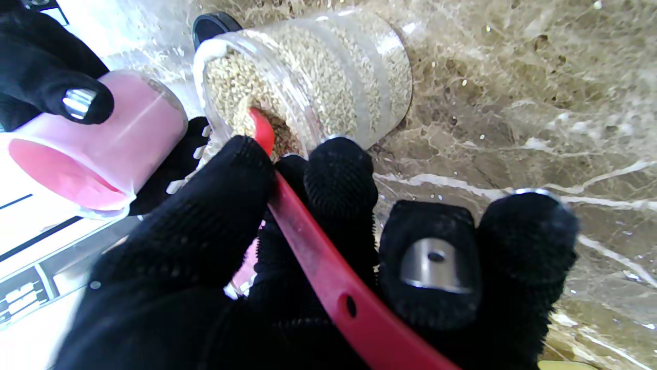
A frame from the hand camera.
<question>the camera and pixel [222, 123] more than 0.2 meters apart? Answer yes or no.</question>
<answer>No.</answer>
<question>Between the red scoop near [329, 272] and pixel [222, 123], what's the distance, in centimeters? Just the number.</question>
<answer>12.1</answer>
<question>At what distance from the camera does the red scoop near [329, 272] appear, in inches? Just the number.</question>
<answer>2.8</answer>
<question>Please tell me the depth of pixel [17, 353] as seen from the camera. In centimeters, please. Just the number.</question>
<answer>54.6</answer>
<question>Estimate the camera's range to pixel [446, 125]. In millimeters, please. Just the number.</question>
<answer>165</answer>
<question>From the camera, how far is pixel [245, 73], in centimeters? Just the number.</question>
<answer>12.5</answer>
